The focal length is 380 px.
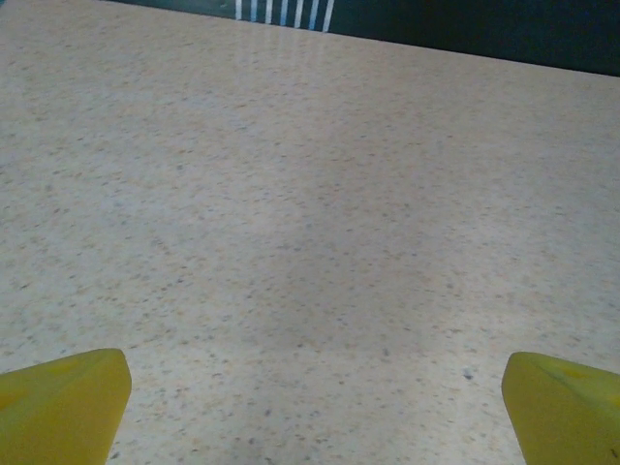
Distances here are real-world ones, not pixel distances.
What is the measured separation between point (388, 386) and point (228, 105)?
304mm

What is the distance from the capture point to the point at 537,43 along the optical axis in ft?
1.669

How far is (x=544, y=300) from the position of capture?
0.326 metres

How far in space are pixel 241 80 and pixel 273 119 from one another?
0.218 ft

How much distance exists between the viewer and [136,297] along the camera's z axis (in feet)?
0.891

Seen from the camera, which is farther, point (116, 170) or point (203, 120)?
point (203, 120)

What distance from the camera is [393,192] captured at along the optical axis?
363mm

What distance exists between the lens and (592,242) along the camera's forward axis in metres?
0.371

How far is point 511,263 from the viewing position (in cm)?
34.2

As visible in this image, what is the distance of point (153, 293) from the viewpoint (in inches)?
10.85

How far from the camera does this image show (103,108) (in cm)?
35.9

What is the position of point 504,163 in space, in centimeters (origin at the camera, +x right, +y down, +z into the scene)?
(21.3, -7.5, 41.0)

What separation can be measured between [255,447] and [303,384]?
0.049 meters

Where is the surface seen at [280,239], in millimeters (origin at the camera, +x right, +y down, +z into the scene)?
(-25, 7, 316)

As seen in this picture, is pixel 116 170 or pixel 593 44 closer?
pixel 116 170

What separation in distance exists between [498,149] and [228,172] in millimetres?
299

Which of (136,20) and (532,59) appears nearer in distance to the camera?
(136,20)

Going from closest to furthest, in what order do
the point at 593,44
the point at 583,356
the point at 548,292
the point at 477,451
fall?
the point at 477,451
the point at 583,356
the point at 548,292
the point at 593,44

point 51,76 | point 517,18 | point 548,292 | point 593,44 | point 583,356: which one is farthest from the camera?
point 593,44

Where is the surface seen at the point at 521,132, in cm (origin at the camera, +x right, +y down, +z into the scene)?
(25.1, -11.8, 44.4)

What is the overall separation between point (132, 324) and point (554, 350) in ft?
1.074

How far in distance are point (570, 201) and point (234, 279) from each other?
0.357m

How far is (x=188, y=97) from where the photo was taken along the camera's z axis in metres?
0.385
